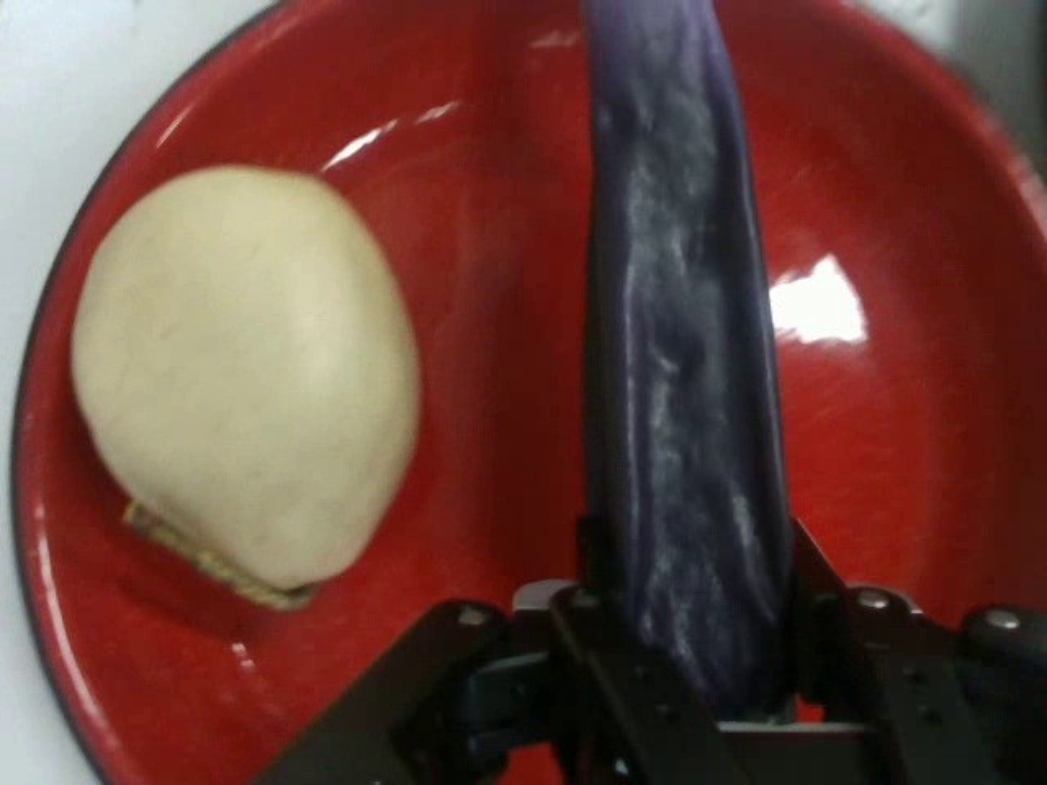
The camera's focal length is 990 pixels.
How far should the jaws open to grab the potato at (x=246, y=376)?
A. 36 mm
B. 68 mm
B
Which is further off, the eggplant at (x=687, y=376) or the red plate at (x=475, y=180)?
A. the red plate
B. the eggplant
A
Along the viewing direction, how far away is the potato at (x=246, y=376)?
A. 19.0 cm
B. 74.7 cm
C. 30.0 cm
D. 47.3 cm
A
